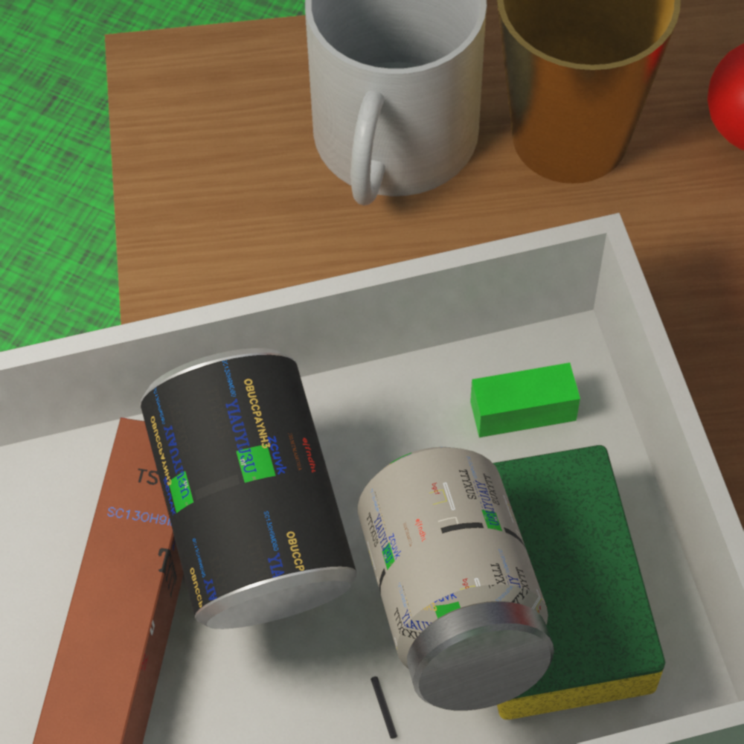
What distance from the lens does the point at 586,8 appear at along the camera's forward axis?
1.000m

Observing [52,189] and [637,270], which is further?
[52,189]

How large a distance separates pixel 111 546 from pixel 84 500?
0.229 ft

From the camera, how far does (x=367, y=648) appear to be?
0.890 meters

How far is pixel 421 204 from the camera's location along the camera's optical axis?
1018 mm

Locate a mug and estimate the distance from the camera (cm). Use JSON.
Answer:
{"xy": [399, 103], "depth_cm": 95.0}

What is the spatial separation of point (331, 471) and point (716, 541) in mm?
197

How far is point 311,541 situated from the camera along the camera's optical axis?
814mm

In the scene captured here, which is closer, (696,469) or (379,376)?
(696,469)

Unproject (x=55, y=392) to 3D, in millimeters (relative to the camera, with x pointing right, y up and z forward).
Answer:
(-153, -10, 914)

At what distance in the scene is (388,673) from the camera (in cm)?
88.4

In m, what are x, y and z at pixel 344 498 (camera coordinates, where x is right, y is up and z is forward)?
(-0.013, -0.062, 0.929)

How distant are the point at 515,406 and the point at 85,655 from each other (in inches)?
9.52

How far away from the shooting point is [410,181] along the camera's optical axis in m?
1.010

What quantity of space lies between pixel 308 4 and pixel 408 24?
0.312 feet

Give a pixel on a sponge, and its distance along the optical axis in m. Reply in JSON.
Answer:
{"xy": [582, 582], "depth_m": 0.864}

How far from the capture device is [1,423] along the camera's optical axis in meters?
0.927

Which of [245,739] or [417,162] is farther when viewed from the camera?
[417,162]

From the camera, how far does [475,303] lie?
943 millimetres
